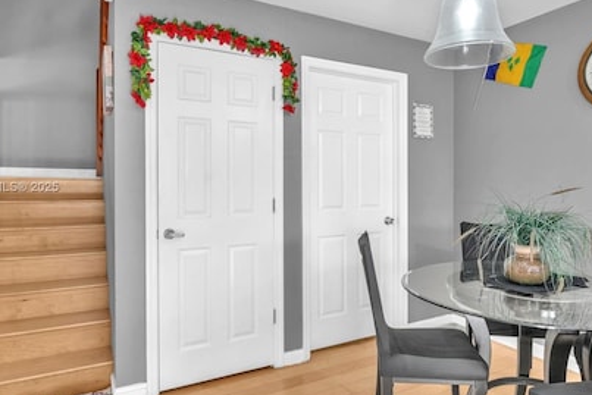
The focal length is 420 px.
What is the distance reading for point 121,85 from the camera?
247 cm

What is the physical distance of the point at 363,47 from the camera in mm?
3159

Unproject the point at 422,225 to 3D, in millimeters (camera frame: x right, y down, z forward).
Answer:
(1068, 231, 3427)

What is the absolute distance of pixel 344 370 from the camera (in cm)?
281

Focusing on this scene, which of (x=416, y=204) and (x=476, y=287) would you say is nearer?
(x=476, y=287)

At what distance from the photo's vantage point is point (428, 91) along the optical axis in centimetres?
343

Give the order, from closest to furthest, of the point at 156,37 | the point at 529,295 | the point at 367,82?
1. the point at 529,295
2. the point at 156,37
3. the point at 367,82

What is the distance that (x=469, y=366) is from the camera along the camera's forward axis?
174cm

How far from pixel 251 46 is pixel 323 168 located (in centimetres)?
97

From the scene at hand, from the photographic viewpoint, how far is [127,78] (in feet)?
8.13

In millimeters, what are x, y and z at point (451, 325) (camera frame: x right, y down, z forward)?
(1343, 1090, 3499)

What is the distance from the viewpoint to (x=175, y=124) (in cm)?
258

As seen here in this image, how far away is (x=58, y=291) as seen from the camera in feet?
9.61

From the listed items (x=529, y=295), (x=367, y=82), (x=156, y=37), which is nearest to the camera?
(x=529, y=295)

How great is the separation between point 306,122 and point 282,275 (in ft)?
3.52

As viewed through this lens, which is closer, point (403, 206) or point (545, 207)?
point (545, 207)

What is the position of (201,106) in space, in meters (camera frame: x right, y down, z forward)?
(-0.56, -0.56, 2.65)

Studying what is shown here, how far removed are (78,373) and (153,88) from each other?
5.49ft

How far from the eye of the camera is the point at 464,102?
3438mm

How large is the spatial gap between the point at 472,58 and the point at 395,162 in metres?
1.49

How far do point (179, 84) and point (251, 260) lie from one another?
1186 millimetres

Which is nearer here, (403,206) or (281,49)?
(281,49)

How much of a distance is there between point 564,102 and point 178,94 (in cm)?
252
